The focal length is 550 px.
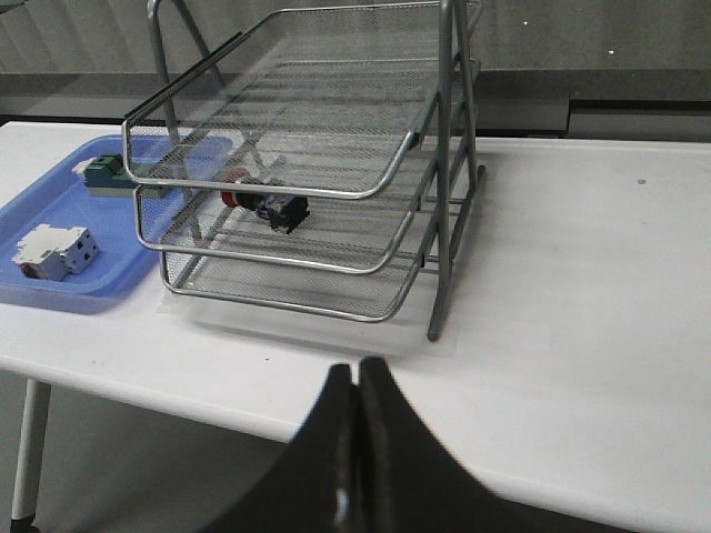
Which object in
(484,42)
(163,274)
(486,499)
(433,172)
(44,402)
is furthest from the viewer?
(44,402)

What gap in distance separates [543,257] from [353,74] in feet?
0.903

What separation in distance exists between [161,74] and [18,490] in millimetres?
1066

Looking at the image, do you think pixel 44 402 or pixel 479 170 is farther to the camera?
pixel 44 402

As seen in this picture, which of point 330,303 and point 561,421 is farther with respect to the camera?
point 330,303

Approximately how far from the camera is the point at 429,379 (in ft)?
1.504

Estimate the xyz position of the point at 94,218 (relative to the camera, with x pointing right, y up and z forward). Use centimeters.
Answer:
(-33.3, 4.6, 71.3)

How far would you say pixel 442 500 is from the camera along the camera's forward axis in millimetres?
65

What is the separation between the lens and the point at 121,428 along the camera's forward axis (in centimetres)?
141.1

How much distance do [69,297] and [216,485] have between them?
819mm

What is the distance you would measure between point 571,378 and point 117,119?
859 mm

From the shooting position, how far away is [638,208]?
0.583m

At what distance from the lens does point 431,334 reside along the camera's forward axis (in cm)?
48.5

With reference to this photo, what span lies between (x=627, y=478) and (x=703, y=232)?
0.949ft

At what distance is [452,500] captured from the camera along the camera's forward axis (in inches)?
2.56

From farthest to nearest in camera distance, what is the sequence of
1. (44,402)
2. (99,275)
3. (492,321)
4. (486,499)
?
1. (44,402)
2. (99,275)
3. (492,321)
4. (486,499)

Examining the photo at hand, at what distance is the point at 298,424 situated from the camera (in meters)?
0.445

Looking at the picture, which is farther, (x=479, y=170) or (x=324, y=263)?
(x=479, y=170)

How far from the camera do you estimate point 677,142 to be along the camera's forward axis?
0.660 meters

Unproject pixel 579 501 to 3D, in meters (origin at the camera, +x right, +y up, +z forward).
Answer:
(0.151, -0.165, 0.368)

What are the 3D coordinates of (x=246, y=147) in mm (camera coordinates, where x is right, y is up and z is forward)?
(-95, 95, 489)

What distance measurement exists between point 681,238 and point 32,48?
3.491 feet

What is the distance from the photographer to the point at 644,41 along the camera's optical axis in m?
0.672
